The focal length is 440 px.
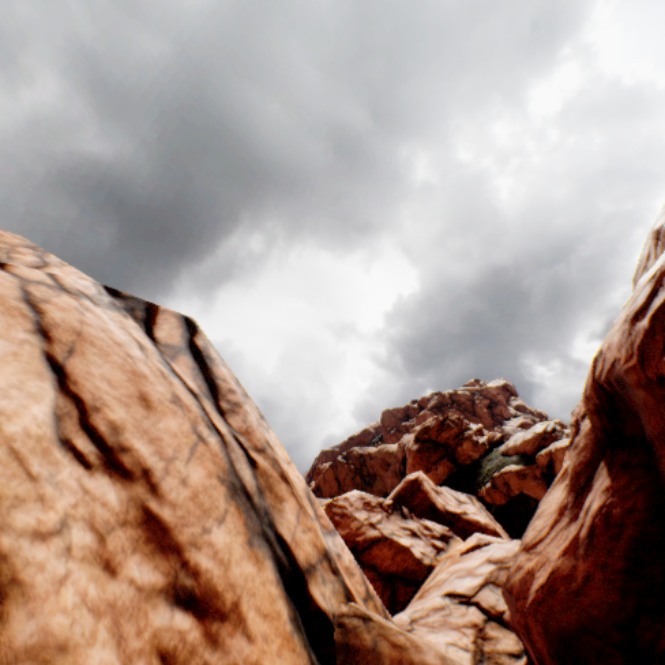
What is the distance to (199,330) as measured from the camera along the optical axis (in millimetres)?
13074

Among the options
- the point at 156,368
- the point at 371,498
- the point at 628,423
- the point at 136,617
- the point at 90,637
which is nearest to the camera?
the point at 90,637

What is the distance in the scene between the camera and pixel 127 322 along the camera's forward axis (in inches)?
412

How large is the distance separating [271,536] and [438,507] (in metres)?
20.7

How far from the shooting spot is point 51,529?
17.3 ft

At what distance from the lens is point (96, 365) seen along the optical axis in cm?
790

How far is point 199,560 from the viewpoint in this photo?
7.54 meters

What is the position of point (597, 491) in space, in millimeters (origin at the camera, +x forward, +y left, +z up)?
(8798, -5132, -3039)

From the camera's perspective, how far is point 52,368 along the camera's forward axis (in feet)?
22.3

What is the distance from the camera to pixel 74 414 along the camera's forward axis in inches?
266

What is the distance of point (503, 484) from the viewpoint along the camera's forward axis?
157ft

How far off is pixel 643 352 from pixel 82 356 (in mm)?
9193

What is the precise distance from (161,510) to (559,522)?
326 inches

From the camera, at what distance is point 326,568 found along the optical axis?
436 inches

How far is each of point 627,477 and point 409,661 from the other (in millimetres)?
5534

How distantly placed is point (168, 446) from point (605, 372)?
8242 millimetres

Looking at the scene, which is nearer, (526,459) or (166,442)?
(166,442)

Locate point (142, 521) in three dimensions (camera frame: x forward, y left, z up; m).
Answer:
(6.94, 2.92, -2.86)

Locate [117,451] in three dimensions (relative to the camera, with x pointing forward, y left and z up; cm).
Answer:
(726, 350, -191)

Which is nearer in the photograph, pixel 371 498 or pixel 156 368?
pixel 156 368

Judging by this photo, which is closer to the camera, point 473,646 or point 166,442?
point 166,442

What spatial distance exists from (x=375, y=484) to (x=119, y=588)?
7728 centimetres

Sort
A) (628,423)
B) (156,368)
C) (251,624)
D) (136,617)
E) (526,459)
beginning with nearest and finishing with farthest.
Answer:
(136,617) < (251,624) < (628,423) < (156,368) < (526,459)
